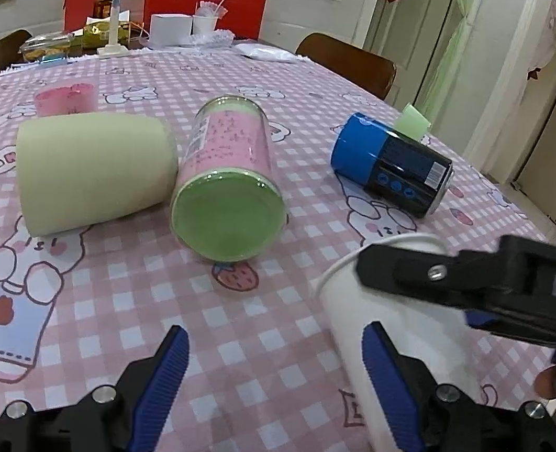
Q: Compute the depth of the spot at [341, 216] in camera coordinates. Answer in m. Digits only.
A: 0.276
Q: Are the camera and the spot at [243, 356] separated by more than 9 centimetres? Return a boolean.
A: True
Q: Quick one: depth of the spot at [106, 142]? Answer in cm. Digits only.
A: 17.1
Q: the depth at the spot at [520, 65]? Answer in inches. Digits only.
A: 59.6
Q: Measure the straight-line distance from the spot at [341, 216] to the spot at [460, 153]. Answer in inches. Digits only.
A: 87.2
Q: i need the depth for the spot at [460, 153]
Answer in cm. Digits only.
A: 202.0
